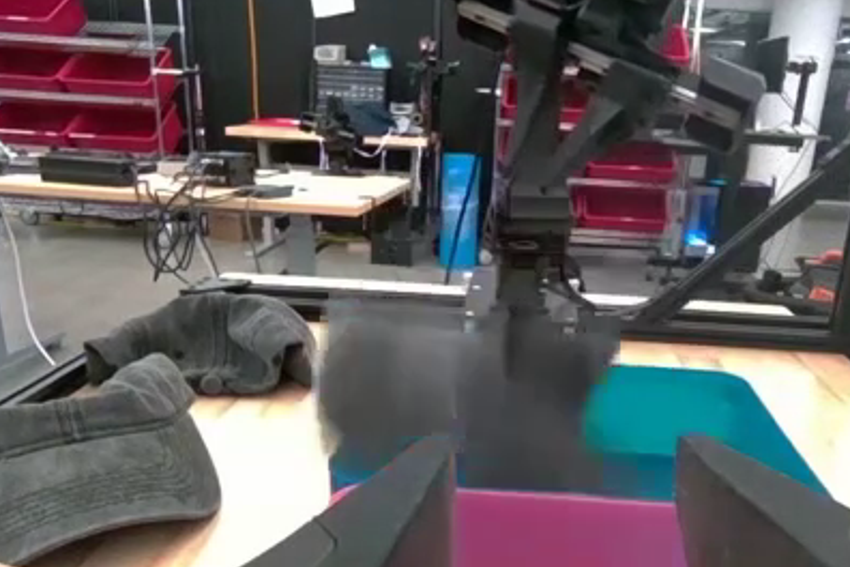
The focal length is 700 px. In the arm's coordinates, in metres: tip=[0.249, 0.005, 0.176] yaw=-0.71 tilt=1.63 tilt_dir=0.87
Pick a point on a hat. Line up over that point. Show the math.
Hat: at (24, 477)
Where the gripper would land: below the picture
Offset right in the picture ≈ -0.264 m
Offset up in the picture ≈ 0.236 m
Picture right, in the arm's axes = (cos(yaw), sin(yaw)) = (cos(-0.71), sin(-0.71)) = (0.758, -0.652)
Picture up, in the arm's axes = (-sin(yaw), cos(yaw)) = (0.652, 0.758)
Move = offset right × picture right + offset up × picture up = -0.264 × (0.758, -0.652) + 0.236 × (0.652, 0.758) = (-0.046, 0.351) m
New position = tip + move = (0.249, 0.005) + (-0.046, 0.351) = (0.203, 0.356) m
Length of the move = √((-0.046)² + 0.351²) = 0.354 m
Lined up before the move (within 0.02 m)? 0.354 ≥ 0.02, so no
